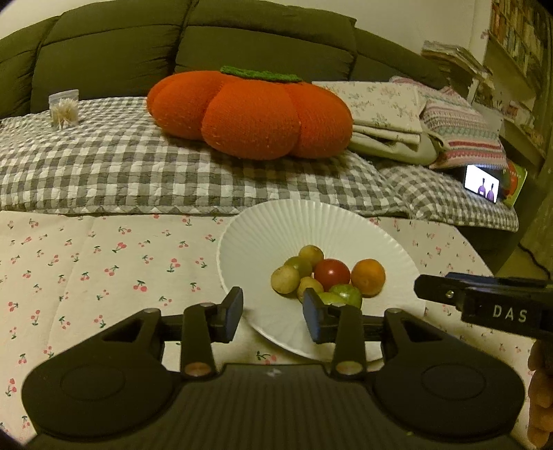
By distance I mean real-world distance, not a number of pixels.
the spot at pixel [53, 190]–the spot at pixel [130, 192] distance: 0.12 m
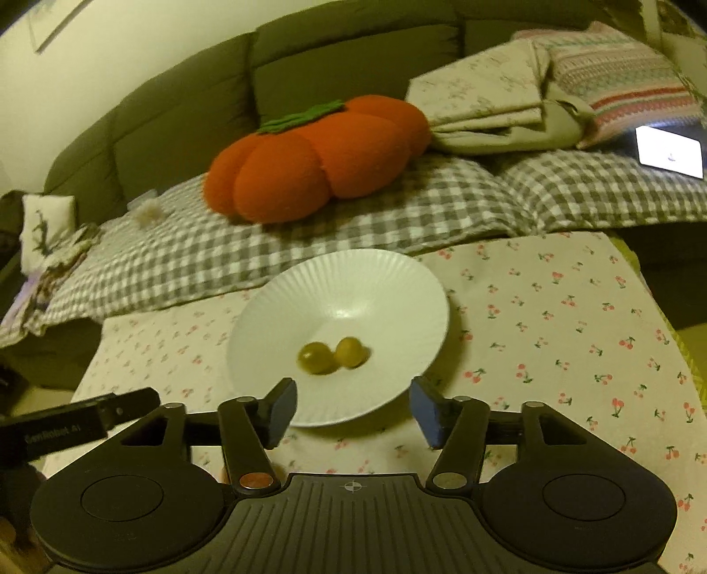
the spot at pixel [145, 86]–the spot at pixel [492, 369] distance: 1.30 m
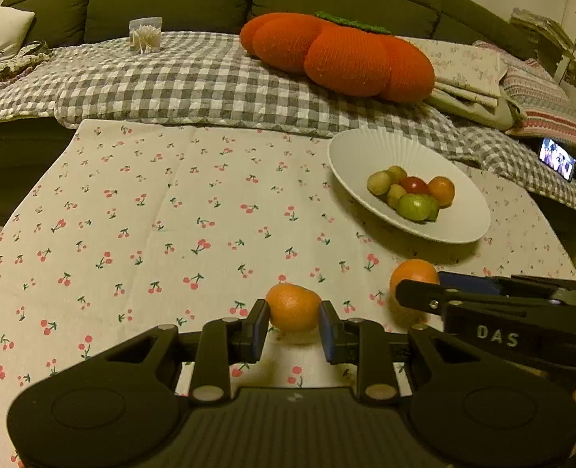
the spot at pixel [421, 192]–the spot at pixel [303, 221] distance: 0.15 m
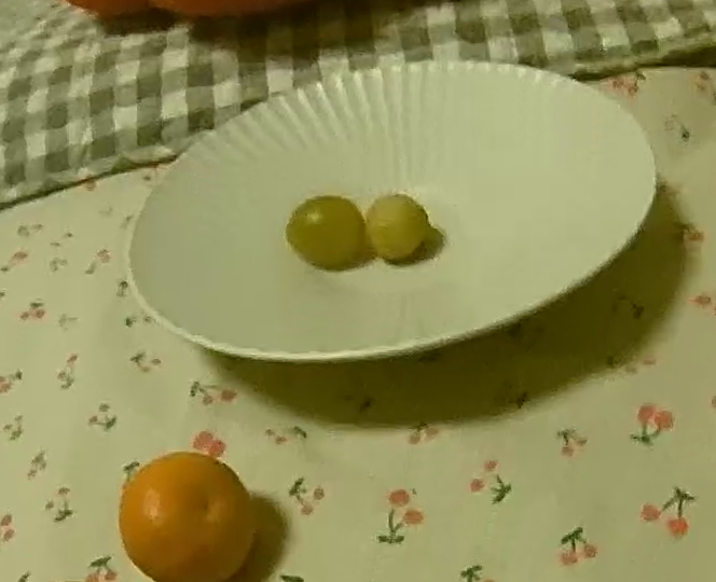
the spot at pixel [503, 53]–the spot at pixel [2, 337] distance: 0.30 m
